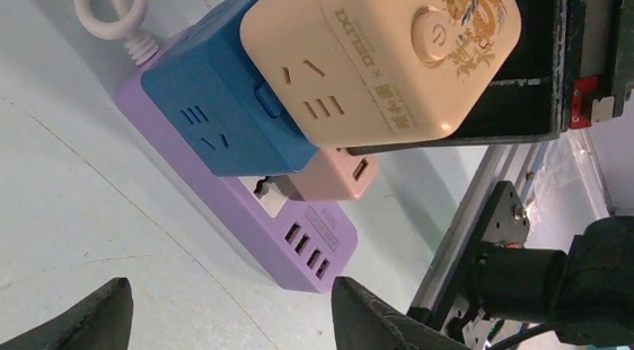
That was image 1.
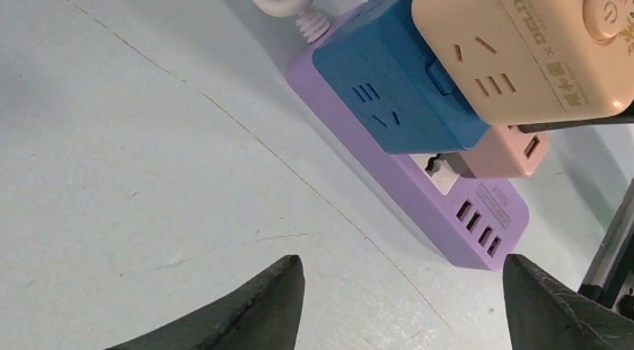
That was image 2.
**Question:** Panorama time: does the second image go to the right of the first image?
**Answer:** no

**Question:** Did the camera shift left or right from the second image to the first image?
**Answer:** right

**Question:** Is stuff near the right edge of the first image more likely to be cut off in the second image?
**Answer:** yes

